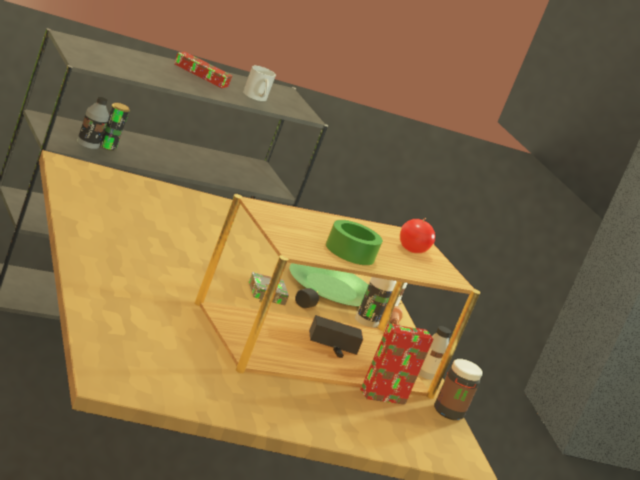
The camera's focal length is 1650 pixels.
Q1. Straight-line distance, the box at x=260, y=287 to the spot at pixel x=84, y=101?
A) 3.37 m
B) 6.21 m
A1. A

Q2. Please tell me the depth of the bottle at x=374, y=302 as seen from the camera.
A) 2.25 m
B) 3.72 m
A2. B

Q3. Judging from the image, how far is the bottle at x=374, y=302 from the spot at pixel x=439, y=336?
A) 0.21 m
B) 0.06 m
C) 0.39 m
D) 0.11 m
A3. A

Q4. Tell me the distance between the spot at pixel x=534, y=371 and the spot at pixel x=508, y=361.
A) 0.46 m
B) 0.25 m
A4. B

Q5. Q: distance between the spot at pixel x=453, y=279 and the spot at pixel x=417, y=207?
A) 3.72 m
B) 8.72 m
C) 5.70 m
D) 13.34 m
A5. A

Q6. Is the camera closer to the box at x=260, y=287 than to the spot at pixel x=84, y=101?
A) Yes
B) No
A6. A

